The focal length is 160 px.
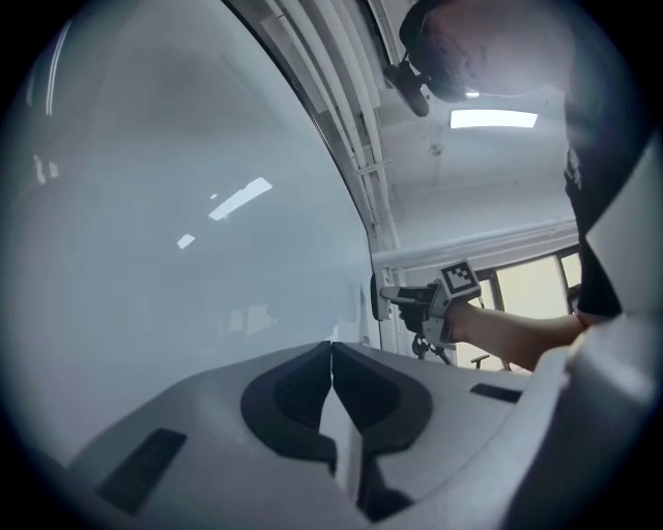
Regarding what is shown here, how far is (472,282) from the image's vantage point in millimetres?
206

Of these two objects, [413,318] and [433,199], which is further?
[433,199]

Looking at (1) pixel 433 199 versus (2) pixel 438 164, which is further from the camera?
(1) pixel 433 199

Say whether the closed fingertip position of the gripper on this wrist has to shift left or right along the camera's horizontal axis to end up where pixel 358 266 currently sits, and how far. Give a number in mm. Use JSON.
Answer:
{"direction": "right", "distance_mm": 66}

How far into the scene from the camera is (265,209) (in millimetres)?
123

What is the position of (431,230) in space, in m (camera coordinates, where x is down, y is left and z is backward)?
(-0.507, -1.463, -2.030)

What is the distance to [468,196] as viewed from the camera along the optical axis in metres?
1.951

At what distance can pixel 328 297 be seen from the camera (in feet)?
0.714

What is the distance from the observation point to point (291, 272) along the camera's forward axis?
148mm

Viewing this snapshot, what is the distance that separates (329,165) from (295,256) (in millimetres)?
249

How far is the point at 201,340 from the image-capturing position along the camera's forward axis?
64 millimetres

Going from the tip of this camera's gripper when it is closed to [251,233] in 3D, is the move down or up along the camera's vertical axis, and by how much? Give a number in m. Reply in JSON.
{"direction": "up", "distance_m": 0.077}

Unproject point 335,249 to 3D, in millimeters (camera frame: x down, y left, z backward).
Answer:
(-25, -7, -264)

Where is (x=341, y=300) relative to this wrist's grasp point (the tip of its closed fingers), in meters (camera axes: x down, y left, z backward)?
(0.008, -0.009, -0.151)

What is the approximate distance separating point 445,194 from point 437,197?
0.561 feet

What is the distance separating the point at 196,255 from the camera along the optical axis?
0.069m

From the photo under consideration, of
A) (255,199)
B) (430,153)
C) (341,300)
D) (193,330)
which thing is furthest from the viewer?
(430,153)

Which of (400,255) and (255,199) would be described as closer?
(255,199)

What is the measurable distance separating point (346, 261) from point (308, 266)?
0.499 ft

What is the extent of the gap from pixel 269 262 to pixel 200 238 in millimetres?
57

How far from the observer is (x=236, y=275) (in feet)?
0.304

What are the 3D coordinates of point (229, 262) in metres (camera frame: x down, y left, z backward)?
(-0.002, 0.064, -0.088)

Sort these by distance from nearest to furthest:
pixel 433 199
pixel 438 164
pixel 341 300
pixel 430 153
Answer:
pixel 341 300 < pixel 430 153 < pixel 438 164 < pixel 433 199

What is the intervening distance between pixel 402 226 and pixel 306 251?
7.737ft

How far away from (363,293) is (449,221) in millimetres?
2411

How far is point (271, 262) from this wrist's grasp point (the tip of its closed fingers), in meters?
0.081

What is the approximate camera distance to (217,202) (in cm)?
8.2
